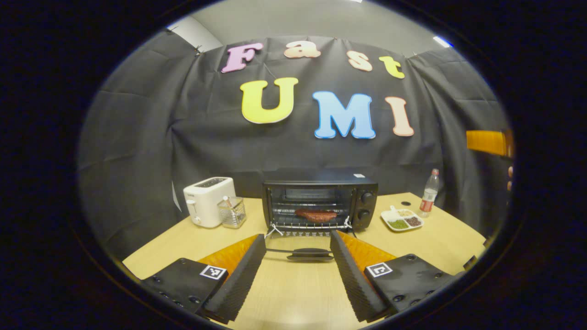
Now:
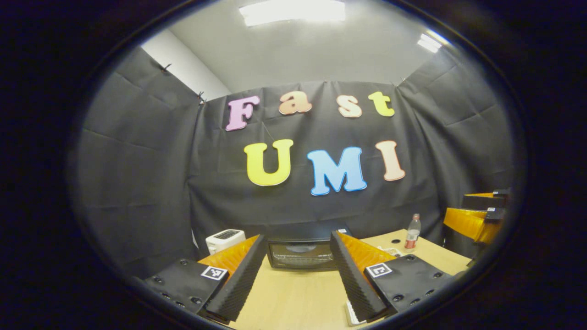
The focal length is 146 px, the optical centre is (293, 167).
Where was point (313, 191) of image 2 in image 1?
[317, 133]
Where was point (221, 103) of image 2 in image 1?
[220, 51]
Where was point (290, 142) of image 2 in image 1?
[294, 80]
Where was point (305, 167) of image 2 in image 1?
[309, 107]
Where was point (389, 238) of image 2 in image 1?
[398, 199]
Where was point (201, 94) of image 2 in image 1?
[198, 47]
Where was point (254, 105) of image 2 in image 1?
[256, 50]
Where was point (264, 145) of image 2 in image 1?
[264, 83]
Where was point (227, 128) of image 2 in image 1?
[223, 70]
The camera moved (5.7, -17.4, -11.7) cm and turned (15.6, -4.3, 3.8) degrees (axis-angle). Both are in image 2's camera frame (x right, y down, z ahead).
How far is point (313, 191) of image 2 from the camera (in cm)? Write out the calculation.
In image 1: (317, 133)
Lens distortion: too large to triangulate
Depth by eye ≈ 90.3 cm
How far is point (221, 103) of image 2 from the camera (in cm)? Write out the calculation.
In image 1: (220, 51)
Lens distortion: too large to triangulate
Depth by eye ≈ 118.4 cm
